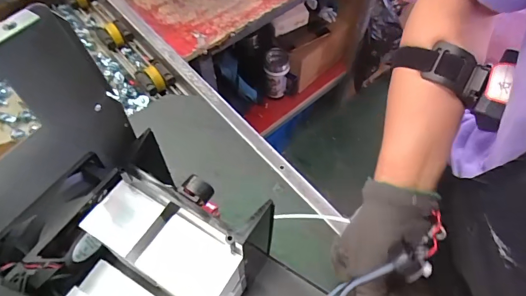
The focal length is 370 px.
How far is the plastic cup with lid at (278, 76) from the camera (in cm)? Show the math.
Endpoints: (276, 47), (276, 98)
Real size ≈ 16.7 cm
Apparent size = 98 - 47 = 51 px
Distance from the camera = focal length * real size / apparent size = 370 * 16.7 / 51 = 121.2 cm
